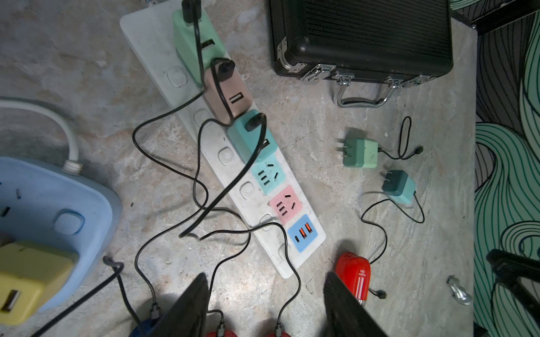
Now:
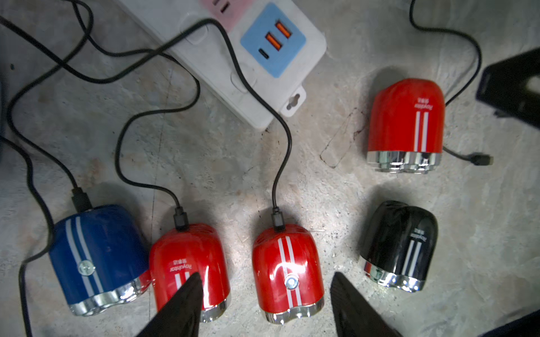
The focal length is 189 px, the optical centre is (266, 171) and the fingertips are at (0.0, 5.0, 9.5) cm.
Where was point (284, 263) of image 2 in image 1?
out of view
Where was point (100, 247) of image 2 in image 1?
out of view
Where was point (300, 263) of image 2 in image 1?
out of view
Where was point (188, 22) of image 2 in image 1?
[265, 218]
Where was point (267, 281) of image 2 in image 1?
out of view
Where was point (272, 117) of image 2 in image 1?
[293, 273]
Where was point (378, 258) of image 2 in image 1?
out of view
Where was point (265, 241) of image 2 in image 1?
out of view
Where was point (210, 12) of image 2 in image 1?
[277, 214]
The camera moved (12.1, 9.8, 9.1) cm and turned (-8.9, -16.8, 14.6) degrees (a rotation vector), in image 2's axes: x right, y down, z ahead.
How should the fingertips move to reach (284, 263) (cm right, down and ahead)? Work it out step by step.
Same point in image 1: out of view, so can't triangulate
Estimated depth ≈ 14.4 cm
Right of the camera ≈ 1.4 cm
Down from the camera ≈ 6.6 cm
Offset = (right, down, depth) - fingertips = (1.4, 6.6, 14.4) - (0.0, 5.0, 9.5) = (1.4, 1.6, 4.9) cm
Between the fingers? no
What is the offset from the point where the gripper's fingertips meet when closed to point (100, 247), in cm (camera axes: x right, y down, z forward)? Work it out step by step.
Same point in image 1: out of view, so can't triangulate
Estimated depth ≈ 13.1 cm
Right of the camera ≈ -11.5 cm
Down from the camera ≈ 4.9 cm
Offset = (right, down, depth) - fingertips = (-11.5, 4.9, 13.1) - (0.0, 5.0, 9.5) = (-11.5, -0.1, 3.6) cm
Between the fingers? no
